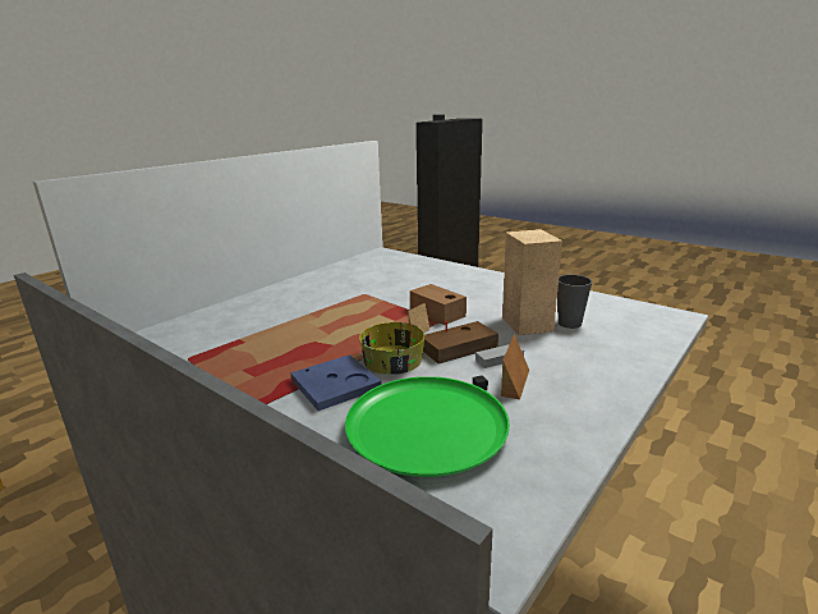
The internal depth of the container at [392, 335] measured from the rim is 5 cm.
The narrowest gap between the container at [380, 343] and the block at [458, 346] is 1 cm.
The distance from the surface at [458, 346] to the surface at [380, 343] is 17 cm.
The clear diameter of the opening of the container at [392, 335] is 13 cm.
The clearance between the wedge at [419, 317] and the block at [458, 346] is 5 cm.
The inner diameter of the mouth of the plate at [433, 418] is 26 cm.
